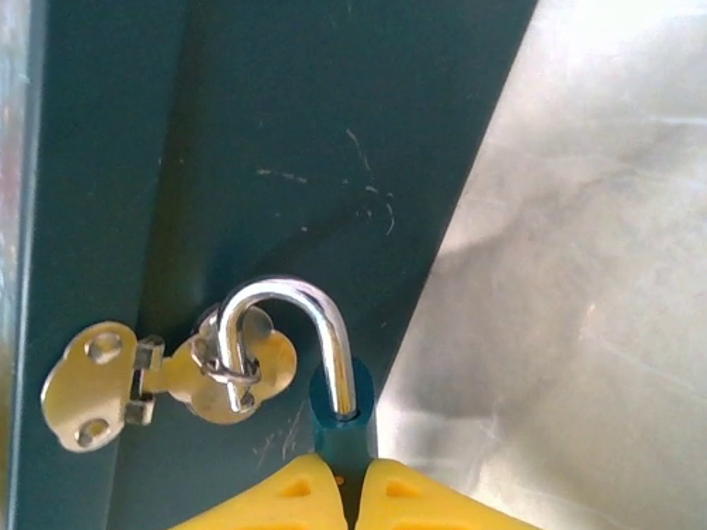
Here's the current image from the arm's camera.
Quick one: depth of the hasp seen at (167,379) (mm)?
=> 87 mm
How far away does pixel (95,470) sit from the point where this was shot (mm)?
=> 91 mm
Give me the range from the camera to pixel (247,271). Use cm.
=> 8.9 cm
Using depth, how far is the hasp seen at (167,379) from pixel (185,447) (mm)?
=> 22 mm
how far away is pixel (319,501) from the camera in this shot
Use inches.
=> 3.0 in
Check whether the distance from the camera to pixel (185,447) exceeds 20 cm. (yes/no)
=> No
